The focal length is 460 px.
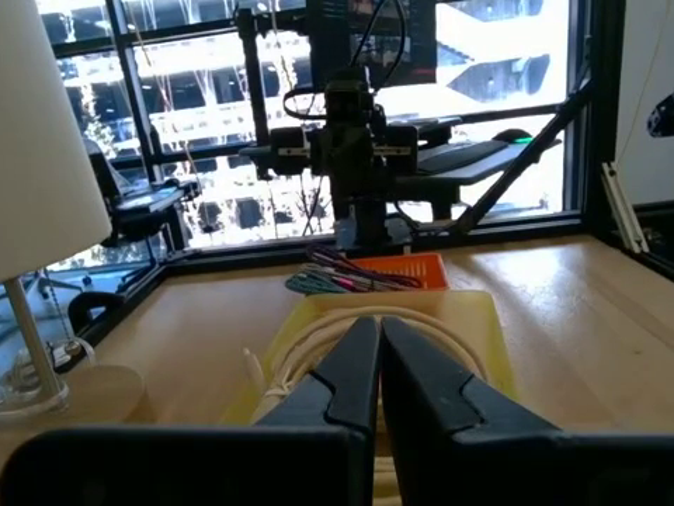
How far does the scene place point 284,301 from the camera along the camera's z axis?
63.1cm

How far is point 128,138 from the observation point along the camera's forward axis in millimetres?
3463

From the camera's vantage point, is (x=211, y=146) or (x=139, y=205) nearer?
(x=139, y=205)

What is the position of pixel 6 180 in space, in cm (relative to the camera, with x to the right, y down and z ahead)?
(-20.5, -4.5, 27.7)

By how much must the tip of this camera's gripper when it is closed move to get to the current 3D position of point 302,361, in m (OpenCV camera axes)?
(-0.037, 0.067, 0.253)

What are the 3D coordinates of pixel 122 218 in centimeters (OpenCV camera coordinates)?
(-93.5, -15.0, 196.7)

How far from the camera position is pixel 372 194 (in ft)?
2.405

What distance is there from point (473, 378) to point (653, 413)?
0.360 meters

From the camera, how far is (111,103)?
11.116ft

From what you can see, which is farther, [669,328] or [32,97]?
[669,328]

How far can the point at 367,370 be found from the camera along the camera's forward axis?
76mm

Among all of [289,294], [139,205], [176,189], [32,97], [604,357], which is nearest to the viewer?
[32,97]

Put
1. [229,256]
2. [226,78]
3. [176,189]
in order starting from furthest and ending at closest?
[226,78], [176,189], [229,256]

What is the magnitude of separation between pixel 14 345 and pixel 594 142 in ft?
10.040

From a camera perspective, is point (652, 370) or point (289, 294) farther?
point (289, 294)

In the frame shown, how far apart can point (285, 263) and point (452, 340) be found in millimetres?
463

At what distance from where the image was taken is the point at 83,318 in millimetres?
638

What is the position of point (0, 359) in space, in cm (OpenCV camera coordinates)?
(-187.5, 59.1, 248.2)

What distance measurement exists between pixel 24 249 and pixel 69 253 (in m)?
0.028

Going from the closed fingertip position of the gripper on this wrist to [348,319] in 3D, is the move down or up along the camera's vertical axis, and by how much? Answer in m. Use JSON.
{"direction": "down", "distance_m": 0.042}

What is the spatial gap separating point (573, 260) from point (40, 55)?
655 millimetres

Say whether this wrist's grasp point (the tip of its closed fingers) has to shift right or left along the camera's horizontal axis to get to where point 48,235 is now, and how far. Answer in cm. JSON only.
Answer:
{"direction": "left", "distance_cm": 20.1}

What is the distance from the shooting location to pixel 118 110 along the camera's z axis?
3405mm

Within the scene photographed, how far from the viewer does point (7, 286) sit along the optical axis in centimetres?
34.0

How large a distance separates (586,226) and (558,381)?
444mm

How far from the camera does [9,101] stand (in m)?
0.278

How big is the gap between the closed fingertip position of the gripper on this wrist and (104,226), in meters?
0.312
